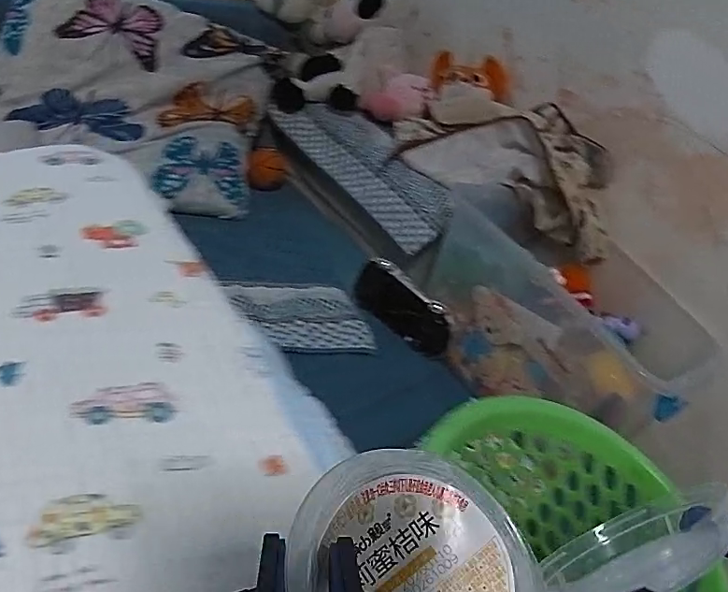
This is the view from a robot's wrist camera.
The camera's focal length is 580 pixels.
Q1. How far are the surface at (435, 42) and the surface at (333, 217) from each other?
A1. 471 millimeters.

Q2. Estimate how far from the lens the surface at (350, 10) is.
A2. 1156 millimeters.

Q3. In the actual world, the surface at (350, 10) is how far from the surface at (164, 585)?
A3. 1214 millimeters.

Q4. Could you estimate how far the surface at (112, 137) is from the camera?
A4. 954 millimeters.

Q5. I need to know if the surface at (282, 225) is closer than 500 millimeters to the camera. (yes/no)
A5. No.

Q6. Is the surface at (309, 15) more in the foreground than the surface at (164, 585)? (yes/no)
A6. No.

